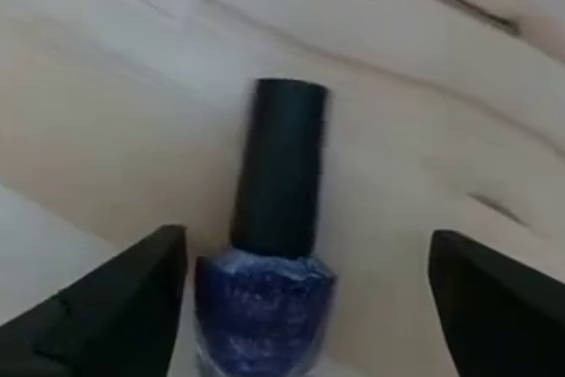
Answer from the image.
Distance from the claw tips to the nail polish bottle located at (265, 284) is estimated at 1.6 centimetres.
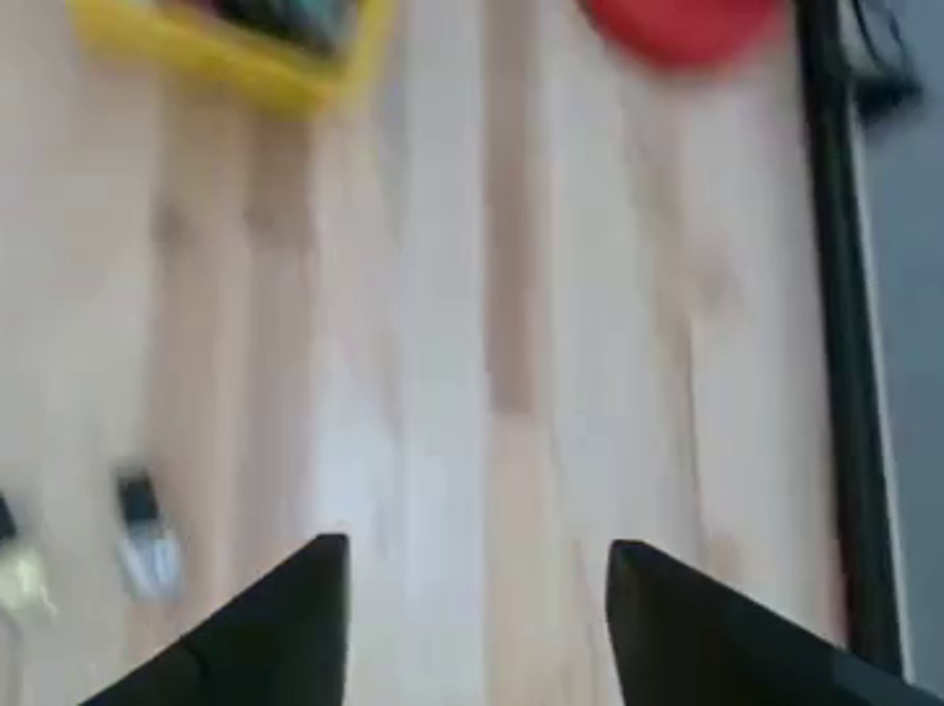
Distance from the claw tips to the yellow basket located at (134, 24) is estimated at 37.7 centimetres.
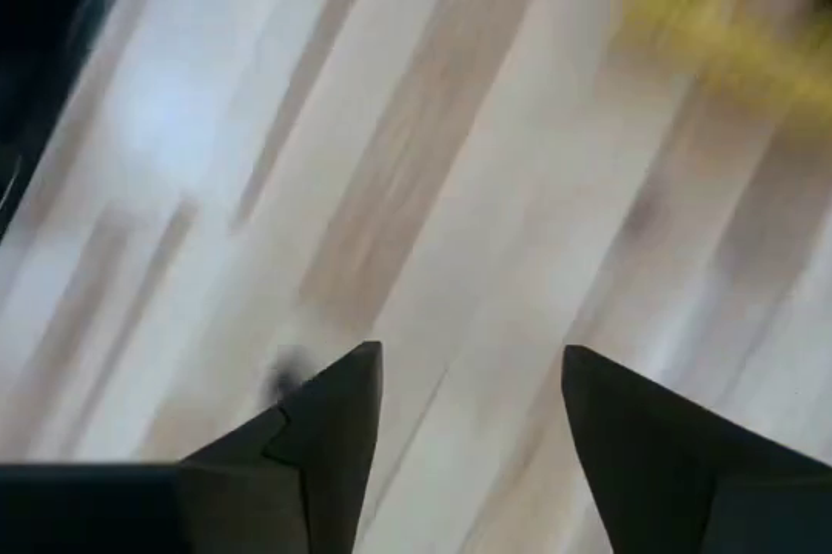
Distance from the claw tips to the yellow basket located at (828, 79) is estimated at 23.4 centimetres.
